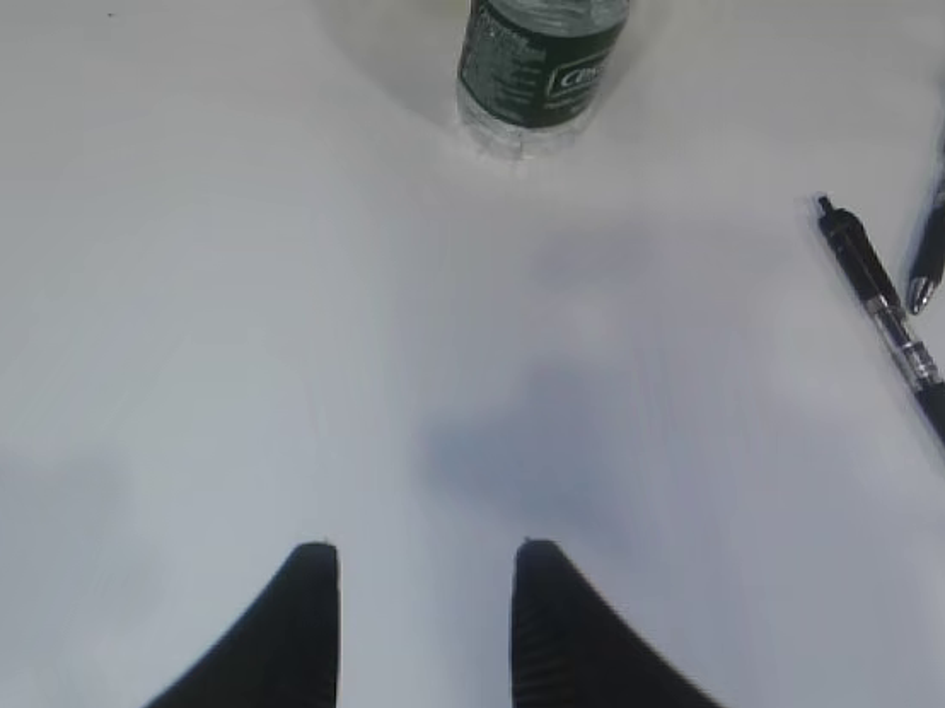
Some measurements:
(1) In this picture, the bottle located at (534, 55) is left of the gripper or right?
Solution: Right
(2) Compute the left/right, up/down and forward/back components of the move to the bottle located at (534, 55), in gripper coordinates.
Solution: Right: 41 mm; up: 73 mm; forward: 227 mm
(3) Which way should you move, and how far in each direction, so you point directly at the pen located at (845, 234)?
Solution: Right: 184 mm; up: 1 mm
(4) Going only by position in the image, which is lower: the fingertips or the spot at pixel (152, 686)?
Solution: The spot at pixel (152, 686)
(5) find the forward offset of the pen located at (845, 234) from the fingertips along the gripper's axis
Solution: 266 mm
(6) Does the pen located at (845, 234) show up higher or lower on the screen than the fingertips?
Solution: Higher
